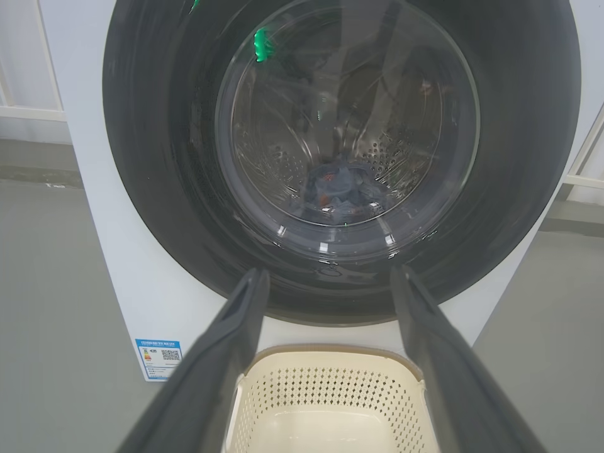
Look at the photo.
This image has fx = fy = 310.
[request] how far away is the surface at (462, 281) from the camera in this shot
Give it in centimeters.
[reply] 38.6 centimeters
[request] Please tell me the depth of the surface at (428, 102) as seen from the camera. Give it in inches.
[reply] 13.3 inches
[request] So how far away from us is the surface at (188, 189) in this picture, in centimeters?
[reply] 34.7 centimeters
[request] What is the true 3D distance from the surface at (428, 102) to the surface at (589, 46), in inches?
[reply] 6.9 inches
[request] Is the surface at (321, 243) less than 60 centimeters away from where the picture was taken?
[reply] Yep
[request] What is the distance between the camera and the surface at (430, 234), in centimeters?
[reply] 38.7 centimeters
